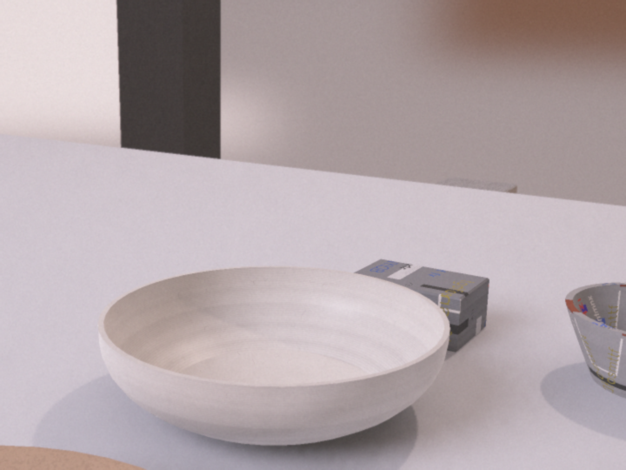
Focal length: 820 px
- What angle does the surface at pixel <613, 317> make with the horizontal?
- about 67 degrees
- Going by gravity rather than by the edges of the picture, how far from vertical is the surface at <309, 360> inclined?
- about 90 degrees
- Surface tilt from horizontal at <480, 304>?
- about 90 degrees
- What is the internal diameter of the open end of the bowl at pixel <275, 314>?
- about 0.12 m
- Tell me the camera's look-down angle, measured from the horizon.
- about 14 degrees
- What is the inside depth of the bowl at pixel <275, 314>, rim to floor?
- about 0.03 m
